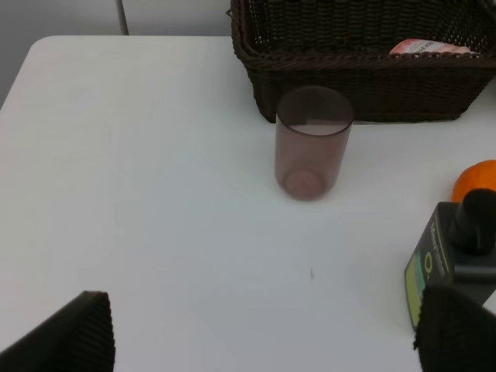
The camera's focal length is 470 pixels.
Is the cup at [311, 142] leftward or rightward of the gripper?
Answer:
right
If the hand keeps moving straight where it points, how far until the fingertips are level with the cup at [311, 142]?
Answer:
around 11.0 in
